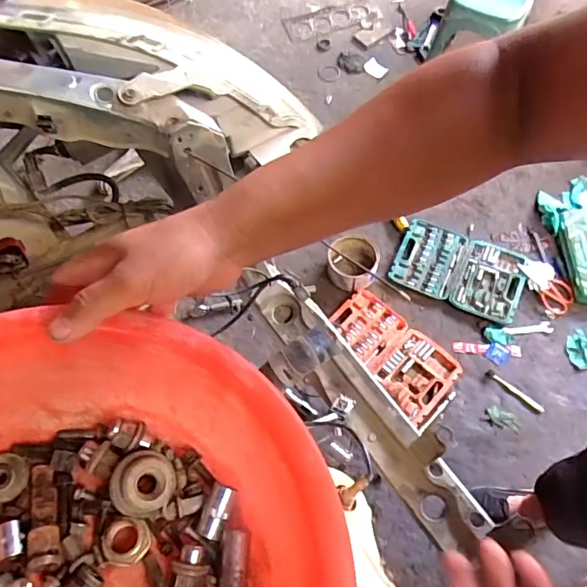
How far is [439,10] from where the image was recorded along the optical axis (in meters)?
2.10

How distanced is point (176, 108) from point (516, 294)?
1283mm

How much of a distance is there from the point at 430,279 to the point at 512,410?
45.0 cm

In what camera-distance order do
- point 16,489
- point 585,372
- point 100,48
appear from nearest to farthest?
point 16,489 < point 100,48 < point 585,372

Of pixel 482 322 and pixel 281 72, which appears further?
pixel 281 72

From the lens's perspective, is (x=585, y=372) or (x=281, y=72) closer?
(x=585, y=372)

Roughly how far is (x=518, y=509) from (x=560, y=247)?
0.84 meters

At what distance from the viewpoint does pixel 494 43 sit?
14.24 inches

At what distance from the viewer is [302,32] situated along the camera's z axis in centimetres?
207.0

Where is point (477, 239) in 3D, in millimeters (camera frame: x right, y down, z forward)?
(596, -176, 1622)

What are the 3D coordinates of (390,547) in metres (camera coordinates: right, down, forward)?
(0.252, 0.661, 1.290)

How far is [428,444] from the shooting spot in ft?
2.84

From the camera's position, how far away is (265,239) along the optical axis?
14.38 inches

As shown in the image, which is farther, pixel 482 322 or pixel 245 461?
pixel 482 322

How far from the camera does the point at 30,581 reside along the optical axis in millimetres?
360

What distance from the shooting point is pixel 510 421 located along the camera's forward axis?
1.41 meters

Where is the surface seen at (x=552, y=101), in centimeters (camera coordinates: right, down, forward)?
(17.6, -13.1, 34.2)

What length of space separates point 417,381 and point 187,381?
1.16m

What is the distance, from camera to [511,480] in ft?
4.38

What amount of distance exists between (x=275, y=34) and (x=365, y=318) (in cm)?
129.9

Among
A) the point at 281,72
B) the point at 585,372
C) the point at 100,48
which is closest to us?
the point at 100,48

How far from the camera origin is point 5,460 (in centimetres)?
39.8

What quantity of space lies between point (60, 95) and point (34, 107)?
33 millimetres
